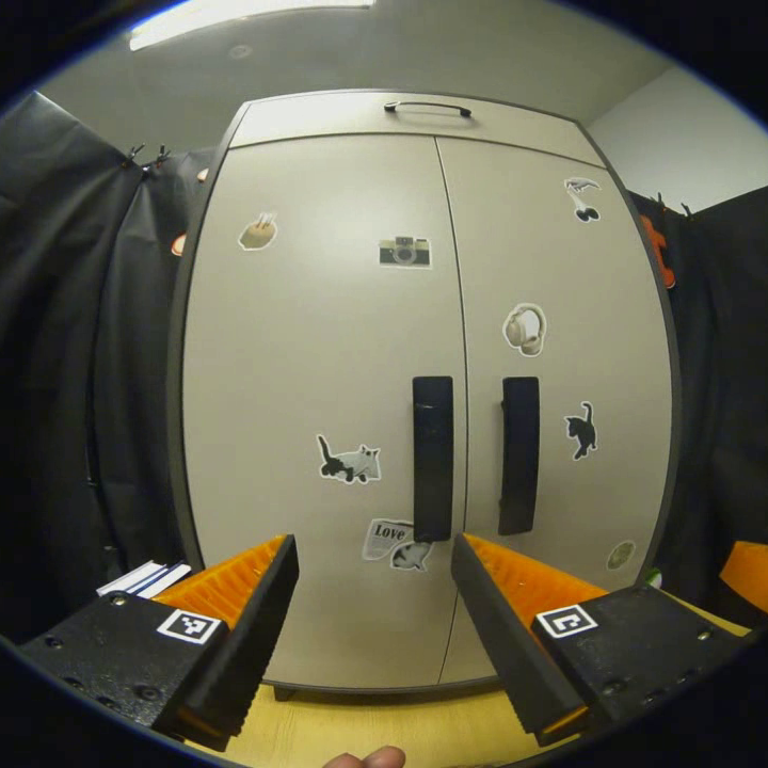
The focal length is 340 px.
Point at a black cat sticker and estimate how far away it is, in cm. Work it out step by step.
Location: (355, 465)
Edges: (322, 457), (378, 469)
Size in the image = √((378 − 322)² + (469 − 457)²) = 57 px
True size ≈ 4.5 cm
Depth = focal length × true size / size in the image = 340 × 4.5 / 57 = 26.8 cm
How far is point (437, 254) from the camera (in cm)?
26.4
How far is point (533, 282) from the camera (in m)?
0.263
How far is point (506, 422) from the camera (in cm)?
23.0
